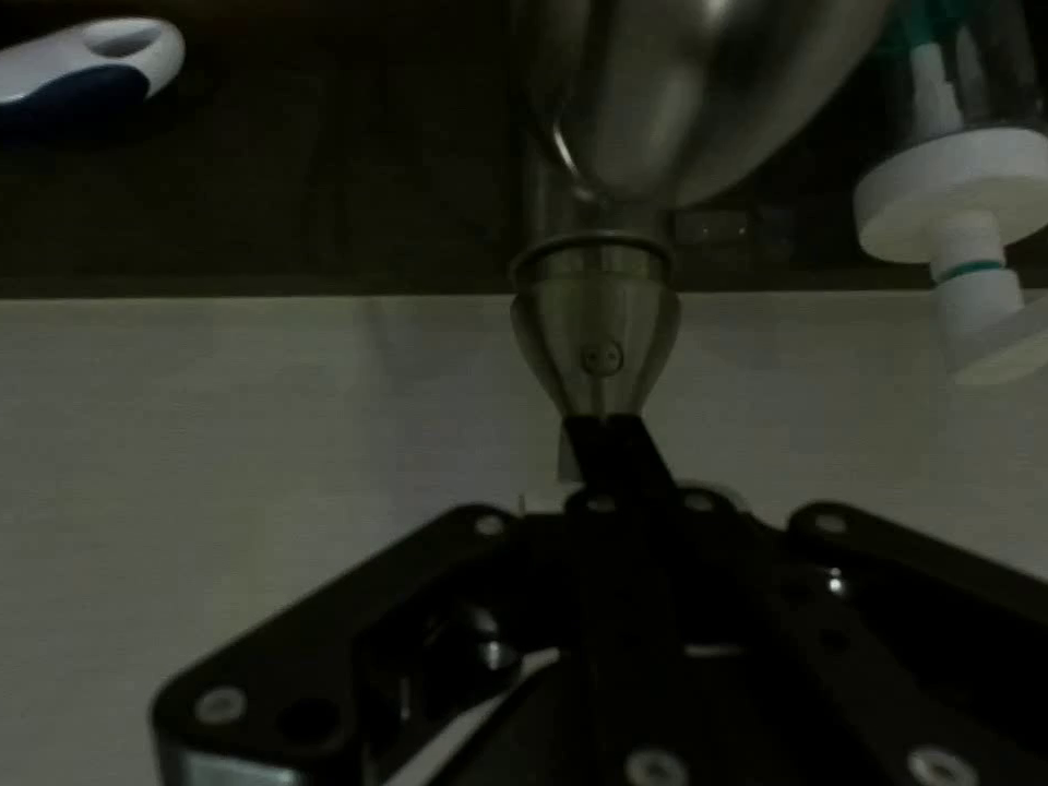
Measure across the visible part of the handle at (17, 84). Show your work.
Actual span ≈ 2.9 cm
Edges: (15, 46), (21, 128)
Span in the image = √((21 - 15)² + (128 - 46)²) = 82 px
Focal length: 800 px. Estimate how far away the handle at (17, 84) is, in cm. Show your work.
Distance = focal length · actual span / span in the image = 800 · 2.9 / 82 = 28.3 cm
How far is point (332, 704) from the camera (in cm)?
8.7
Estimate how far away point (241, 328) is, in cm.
34.9
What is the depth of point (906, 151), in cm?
25.3
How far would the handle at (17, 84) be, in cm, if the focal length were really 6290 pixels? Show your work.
Distance = focal length · actual span / span in the image = 6290 · 2.9 / 82 = 222.5 cm
